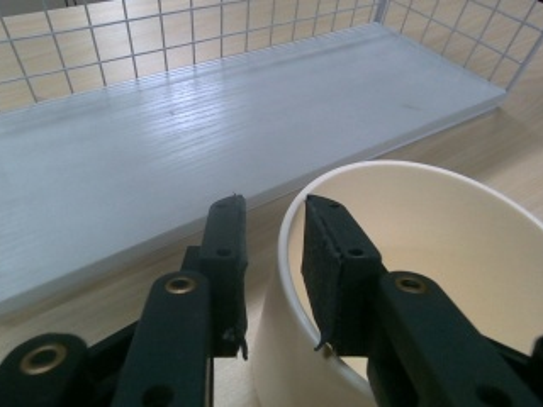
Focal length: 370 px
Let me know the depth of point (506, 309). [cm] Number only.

12.8

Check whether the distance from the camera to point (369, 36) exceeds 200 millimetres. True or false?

True

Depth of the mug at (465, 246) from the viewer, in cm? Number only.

14.8

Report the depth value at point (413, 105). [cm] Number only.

29.4

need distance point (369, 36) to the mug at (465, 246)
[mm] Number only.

290

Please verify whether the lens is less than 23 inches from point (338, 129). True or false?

True

